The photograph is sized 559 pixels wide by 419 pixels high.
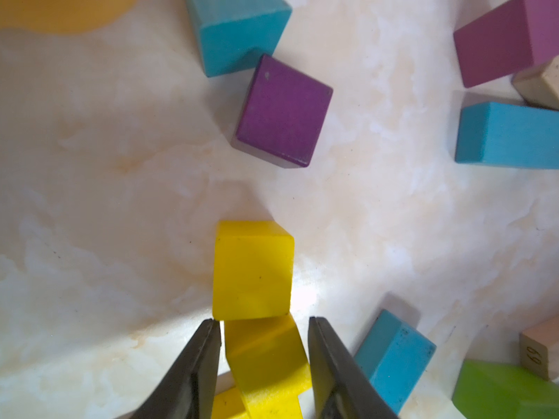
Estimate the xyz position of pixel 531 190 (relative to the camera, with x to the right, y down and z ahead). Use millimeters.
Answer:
(162, -12, 164)

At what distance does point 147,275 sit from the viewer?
105 mm

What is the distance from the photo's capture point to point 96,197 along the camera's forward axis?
0.095m

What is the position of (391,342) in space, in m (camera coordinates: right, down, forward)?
(0.058, 0.065, 0.130)

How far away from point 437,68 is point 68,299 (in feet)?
0.700

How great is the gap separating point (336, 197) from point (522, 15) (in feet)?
0.351

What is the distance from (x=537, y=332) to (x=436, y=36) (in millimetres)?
192

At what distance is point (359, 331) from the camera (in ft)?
0.465

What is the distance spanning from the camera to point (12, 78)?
82 millimetres

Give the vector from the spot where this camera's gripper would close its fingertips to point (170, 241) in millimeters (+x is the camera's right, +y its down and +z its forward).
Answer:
(-44, -33, 9)

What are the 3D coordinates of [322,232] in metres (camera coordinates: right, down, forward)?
(0.023, 0.011, 0.127)

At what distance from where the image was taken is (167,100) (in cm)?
9.8

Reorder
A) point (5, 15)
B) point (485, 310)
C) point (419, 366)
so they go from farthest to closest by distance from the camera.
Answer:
point (485, 310) → point (419, 366) → point (5, 15)

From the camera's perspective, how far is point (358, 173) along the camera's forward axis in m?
0.128

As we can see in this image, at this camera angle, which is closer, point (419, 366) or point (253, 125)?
point (253, 125)

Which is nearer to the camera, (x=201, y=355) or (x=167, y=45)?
(x=201, y=355)

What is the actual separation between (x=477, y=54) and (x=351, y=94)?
6.9 cm

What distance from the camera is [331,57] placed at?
0.379 ft

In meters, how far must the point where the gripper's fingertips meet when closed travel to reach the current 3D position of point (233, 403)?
0.047

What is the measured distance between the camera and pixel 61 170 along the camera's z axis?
9.0cm

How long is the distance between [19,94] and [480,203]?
239mm

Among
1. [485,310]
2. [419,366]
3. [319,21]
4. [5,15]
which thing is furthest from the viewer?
[485,310]

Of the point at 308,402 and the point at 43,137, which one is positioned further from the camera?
the point at 308,402

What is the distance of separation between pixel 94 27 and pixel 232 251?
9.6 cm

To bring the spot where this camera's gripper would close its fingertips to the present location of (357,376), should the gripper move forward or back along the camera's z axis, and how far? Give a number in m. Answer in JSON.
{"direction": "back", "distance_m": 0.029}

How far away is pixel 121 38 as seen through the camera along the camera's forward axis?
90mm

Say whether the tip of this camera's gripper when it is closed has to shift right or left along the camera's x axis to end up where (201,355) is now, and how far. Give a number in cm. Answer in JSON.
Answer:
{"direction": "left", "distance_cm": 1.7}
